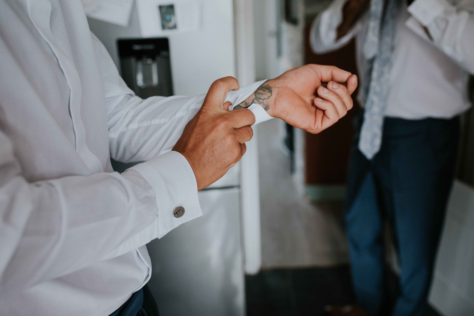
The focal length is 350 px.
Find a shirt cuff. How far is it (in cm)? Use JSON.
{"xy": [171, 189], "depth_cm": 48.4}
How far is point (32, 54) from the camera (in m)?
0.463
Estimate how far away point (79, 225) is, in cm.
40.4
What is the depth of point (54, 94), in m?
0.475
